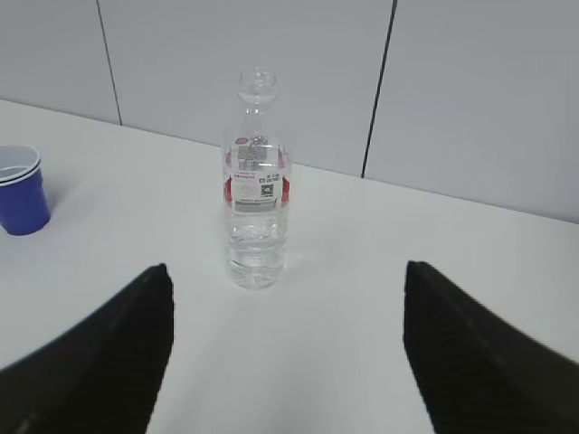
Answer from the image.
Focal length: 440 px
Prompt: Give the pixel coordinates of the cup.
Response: 19,190

